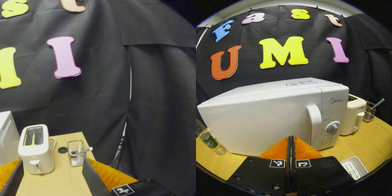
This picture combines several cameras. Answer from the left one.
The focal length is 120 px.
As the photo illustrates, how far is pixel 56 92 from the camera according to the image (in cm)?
71.4

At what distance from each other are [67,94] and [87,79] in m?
0.18

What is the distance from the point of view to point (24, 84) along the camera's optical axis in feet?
2.05

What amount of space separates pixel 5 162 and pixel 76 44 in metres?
0.81

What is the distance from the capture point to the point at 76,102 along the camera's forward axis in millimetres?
788

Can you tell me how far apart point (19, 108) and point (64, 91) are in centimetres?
31.7

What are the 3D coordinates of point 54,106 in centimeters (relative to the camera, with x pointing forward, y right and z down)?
(72.9, -28.0, 6.4)

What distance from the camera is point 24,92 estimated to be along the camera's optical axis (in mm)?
633

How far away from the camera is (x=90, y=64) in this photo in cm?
76.8

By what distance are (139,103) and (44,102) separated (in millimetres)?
675

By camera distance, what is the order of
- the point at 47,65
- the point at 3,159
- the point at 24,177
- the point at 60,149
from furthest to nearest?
the point at 47,65, the point at 60,149, the point at 24,177, the point at 3,159

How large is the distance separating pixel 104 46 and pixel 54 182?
930 mm

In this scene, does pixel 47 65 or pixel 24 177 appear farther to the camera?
pixel 47 65

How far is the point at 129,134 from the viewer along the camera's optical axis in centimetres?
100.1

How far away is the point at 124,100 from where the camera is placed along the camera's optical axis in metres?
0.95

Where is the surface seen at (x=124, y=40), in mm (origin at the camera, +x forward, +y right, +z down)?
(795, 253, -484)

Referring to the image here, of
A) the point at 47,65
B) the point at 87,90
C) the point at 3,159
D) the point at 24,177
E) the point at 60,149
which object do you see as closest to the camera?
the point at 3,159

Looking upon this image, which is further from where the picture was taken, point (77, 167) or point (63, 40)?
point (63, 40)

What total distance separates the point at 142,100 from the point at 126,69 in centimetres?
27.2

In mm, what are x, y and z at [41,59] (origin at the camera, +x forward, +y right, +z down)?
(640, -318, -280)

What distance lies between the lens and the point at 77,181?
0.37m

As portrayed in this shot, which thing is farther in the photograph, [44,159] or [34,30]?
[34,30]

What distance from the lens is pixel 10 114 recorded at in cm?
46.8
